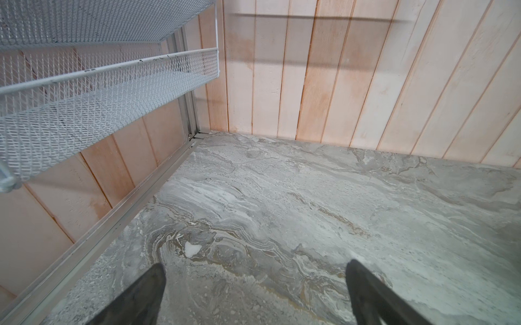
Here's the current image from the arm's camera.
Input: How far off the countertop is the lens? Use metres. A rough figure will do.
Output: 0.21
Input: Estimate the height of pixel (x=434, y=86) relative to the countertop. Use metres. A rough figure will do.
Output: 0.12
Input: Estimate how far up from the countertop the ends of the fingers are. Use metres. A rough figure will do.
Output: 0.11
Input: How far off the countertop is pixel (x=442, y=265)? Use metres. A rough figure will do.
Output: 0.00
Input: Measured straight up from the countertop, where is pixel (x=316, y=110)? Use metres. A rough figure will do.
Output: 0.06
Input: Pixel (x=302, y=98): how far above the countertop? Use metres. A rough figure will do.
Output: 0.08
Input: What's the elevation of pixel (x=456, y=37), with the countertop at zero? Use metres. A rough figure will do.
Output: 0.20
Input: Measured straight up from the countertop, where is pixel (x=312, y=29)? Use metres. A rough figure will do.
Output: 0.21
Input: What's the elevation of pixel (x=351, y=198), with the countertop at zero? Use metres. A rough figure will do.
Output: 0.00
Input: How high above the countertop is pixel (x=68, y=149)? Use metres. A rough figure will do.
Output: 0.14
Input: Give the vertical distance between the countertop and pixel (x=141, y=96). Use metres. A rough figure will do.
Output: 0.15
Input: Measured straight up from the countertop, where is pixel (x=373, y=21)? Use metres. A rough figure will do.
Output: 0.22
